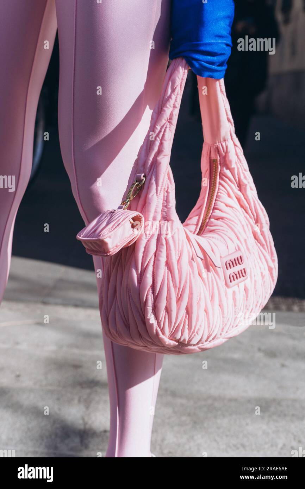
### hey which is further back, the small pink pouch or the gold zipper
From the camera's viewpoint, the farther of the small pink pouch and the gold zipper is the gold zipper.

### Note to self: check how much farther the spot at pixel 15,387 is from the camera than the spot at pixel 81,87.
The range offset of the spot at pixel 15,387 beyond the spot at pixel 81,87 is 63 centimetres.

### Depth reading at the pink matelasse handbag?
The camera sees the pink matelasse handbag at a depth of 131 centimetres.

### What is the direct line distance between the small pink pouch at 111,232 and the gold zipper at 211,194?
The estimated distance from the gold zipper at 211,194 to the small pink pouch at 111,232 is 32 centimetres.

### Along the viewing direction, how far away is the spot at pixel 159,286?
The spot at pixel 159,286 is at a depth of 125 centimetres.

